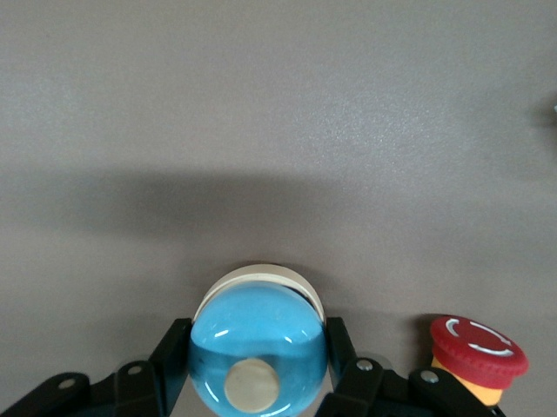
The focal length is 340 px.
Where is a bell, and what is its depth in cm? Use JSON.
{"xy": [257, 339], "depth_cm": 11.9}
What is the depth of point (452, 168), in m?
0.155
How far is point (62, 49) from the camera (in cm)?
15.4
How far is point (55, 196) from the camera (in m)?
0.162
